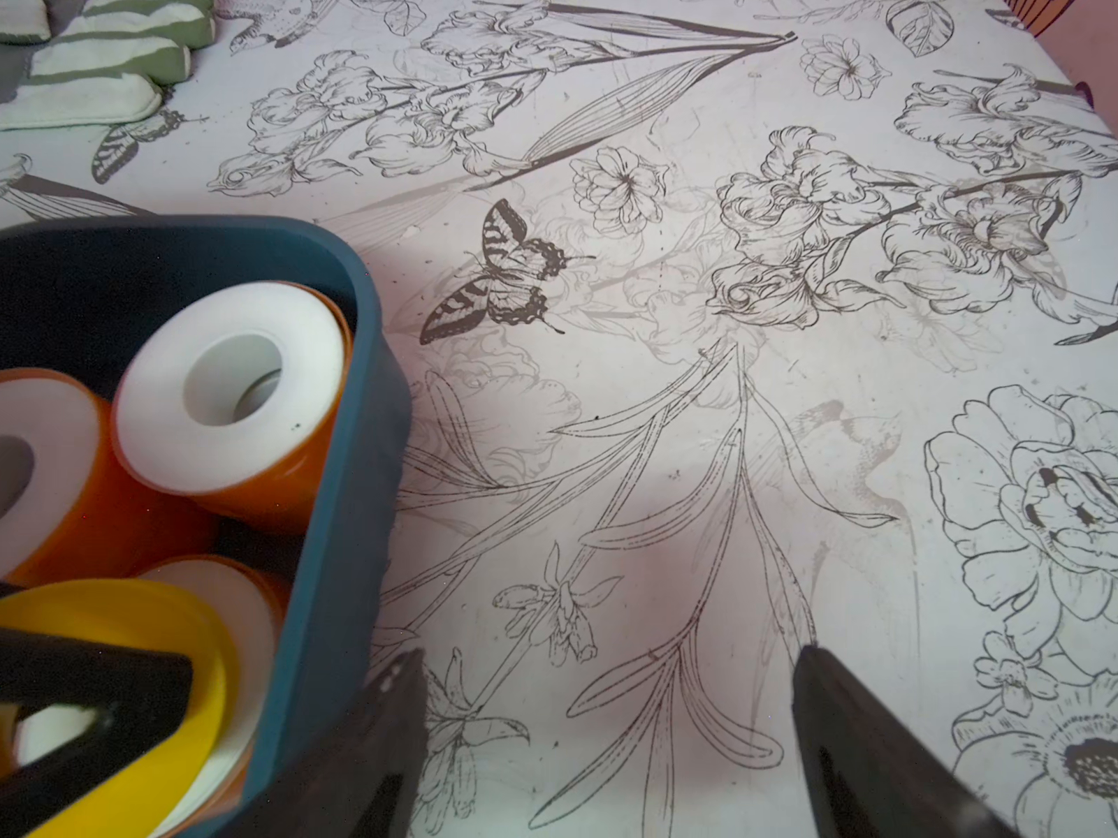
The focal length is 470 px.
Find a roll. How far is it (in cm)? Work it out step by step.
Position in the image: (228, 394)
Edge pixels: (199, 504), (260, 282)
Span in pixels = sqrt((260 - 199)^2 + (504 - 282)^2) = 230 px
Physical span ≈ 7.0 cm
Depth = focal length * physical span / span in pixels = 470 * 7.0 / 230 = 14.3 cm
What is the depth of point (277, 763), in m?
0.10
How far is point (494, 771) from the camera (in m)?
0.15
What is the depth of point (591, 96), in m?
0.30
